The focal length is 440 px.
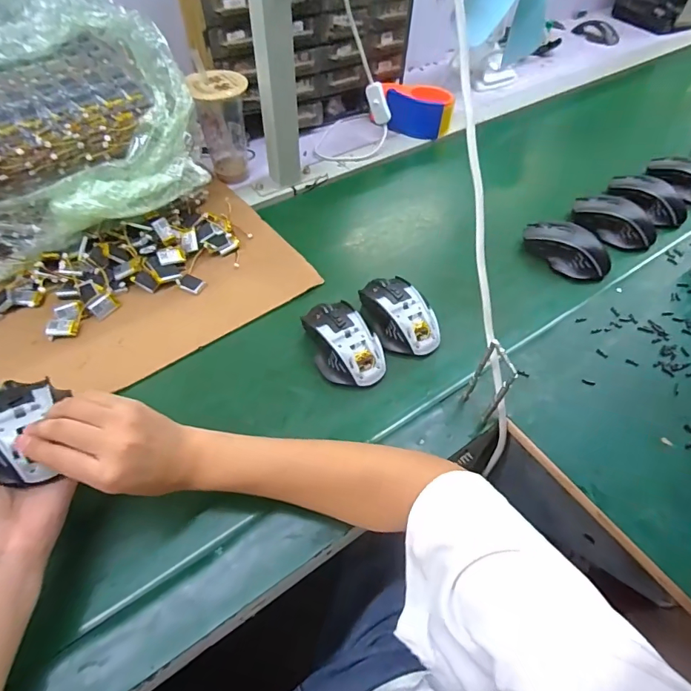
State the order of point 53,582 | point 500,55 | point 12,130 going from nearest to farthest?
1. point 53,582
2. point 12,130
3. point 500,55

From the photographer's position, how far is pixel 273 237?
61.2 centimetres

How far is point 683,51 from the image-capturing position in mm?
1285

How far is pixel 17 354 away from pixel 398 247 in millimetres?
479

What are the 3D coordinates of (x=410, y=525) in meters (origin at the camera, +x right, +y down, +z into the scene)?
(0.050, 0.138, 0.340)

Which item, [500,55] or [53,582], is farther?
[500,55]

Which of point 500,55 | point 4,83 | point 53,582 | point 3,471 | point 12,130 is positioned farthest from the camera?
point 500,55

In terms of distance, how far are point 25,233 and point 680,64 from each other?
170.5 centimetres

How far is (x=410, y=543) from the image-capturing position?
0.34 m

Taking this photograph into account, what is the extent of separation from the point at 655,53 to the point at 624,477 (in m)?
1.30

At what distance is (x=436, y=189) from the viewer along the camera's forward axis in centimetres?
71.3

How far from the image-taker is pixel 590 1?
4.068 feet

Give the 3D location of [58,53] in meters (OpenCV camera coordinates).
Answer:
(-0.376, -0.383, 0.582)

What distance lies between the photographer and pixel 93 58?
57.0cm

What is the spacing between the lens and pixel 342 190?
70.4 centimetres

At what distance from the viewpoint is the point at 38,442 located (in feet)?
1.02

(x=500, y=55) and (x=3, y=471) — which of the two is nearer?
(x=3, y=471)

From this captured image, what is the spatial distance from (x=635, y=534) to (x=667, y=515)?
4.0 cm

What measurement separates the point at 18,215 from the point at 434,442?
526mm

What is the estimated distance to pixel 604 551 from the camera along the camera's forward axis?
430mm

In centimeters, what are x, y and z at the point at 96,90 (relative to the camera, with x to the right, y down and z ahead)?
(-29.6, -30.2, 52.5)

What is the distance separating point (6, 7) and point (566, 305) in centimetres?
79.1

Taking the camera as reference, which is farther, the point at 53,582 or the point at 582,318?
the point at 582,318
